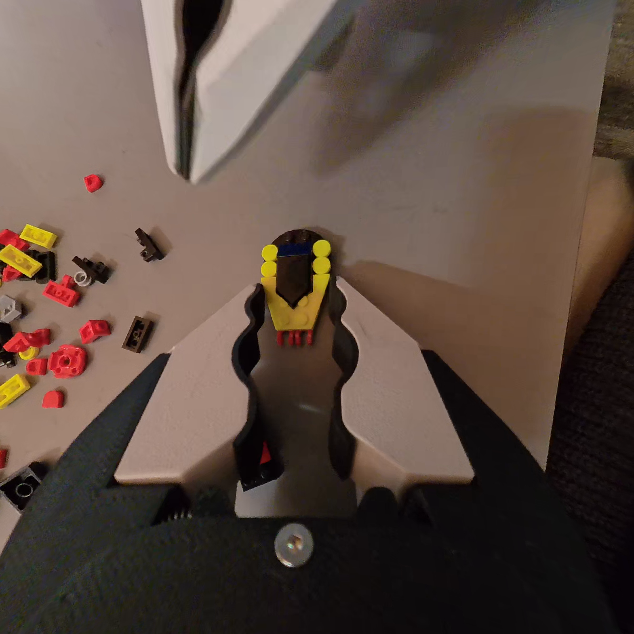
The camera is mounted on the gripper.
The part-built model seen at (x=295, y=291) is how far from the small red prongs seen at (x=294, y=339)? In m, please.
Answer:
Close to 0.021 metres.
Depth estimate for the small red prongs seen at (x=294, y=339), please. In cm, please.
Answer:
14.5 centimetres or so.
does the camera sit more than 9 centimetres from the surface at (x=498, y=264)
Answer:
Yes
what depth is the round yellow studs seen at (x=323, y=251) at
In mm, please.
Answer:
148 millimetres from the camera.
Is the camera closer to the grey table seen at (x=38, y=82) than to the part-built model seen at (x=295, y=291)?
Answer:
No
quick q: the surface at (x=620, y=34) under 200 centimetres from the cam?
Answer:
Yes
